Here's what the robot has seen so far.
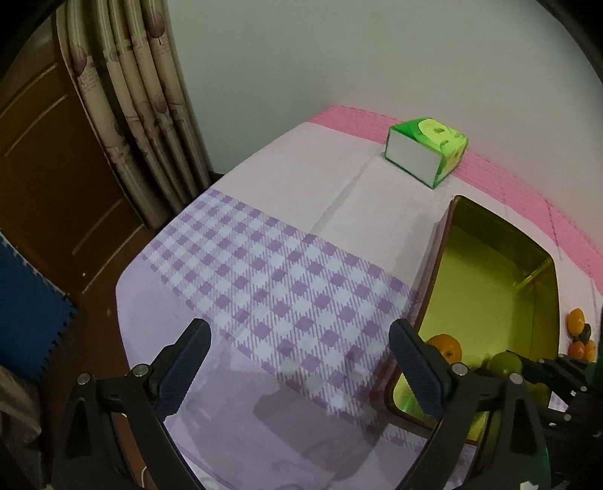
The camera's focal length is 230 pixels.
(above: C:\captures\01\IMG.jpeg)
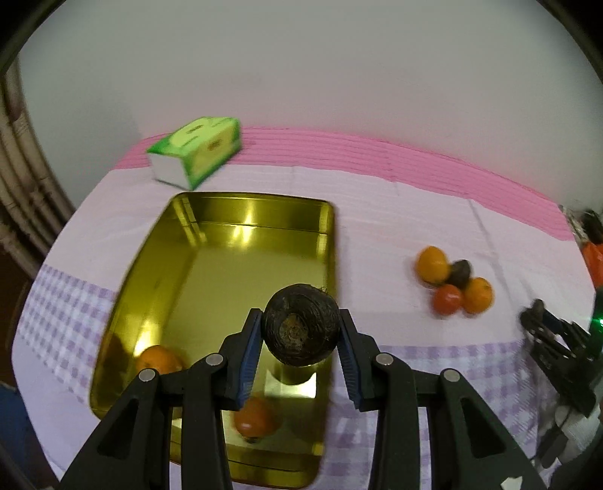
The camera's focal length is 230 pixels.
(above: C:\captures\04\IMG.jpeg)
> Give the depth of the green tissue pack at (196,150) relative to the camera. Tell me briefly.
Depth: 27.4 cm.
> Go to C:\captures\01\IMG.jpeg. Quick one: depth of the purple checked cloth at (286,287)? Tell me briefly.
About 21.7 cm.
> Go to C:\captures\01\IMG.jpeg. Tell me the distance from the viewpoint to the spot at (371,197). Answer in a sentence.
That's 28.3 cm.
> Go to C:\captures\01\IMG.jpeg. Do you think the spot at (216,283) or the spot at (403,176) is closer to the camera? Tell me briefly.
the spot at (216,283)
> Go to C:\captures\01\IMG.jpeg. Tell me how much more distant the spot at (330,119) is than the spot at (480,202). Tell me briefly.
About 14.8 cm.
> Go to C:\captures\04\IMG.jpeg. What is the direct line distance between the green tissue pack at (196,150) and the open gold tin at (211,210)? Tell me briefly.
10.9 cm or so.
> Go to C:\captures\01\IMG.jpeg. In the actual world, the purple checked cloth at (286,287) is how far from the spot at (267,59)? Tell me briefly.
Around 62.7 cm.
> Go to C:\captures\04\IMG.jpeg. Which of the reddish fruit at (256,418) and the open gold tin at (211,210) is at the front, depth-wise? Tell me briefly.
Looks like the reddish fruit.
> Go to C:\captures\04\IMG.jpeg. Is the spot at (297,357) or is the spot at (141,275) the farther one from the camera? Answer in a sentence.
My answer is the spot at (141,275).
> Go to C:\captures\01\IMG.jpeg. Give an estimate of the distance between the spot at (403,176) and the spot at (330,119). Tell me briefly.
Just about 22.5 cm.
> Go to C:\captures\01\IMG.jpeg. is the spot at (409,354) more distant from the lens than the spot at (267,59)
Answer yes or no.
no
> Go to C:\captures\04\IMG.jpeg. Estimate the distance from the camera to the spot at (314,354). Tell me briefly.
About 10.2 cm from the camera.
